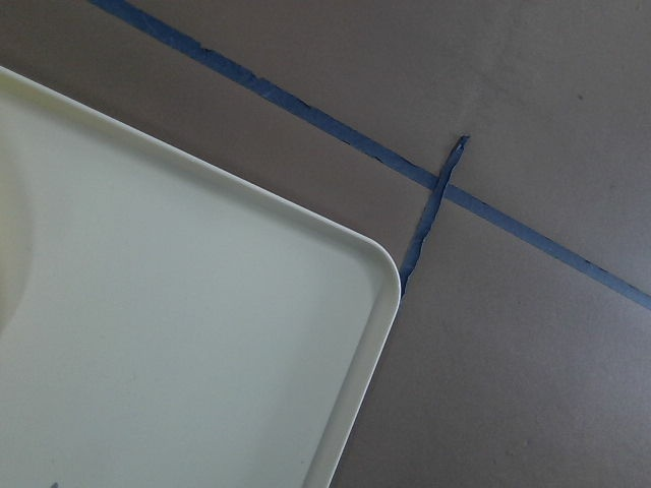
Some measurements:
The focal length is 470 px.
the surface at (217, 193) camera range (centimeters) ... 26.2
the surface at (363, 124) depth (from camera) (centimeters) ... 29.2
distance camera to the surface at (83, 64) (centimeters) ... 24.1
the surface at (521, 311) range from camera (centimeters) ... 33.5
distance camera to the surface at (318, 113) (centimeters) ... 28.2
direct distance the surface at (521, 311)–the surface at (217, 193) (centimeters) ... 22.4
